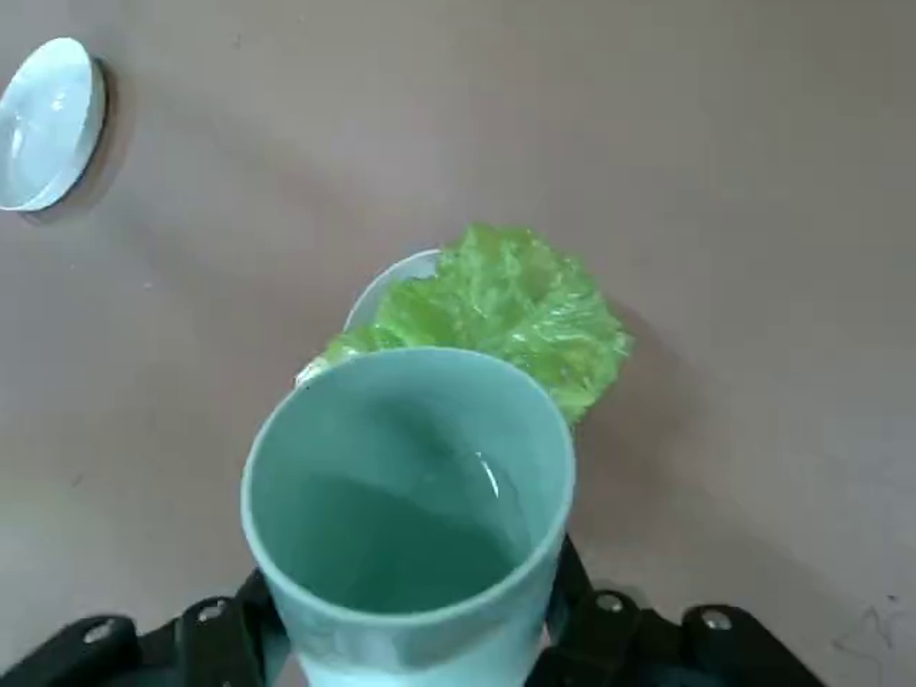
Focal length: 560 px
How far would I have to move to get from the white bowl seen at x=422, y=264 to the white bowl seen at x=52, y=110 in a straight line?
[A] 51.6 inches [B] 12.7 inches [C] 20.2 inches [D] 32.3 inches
[C]
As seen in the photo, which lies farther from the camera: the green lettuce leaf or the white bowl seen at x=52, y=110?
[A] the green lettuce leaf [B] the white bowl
[B]
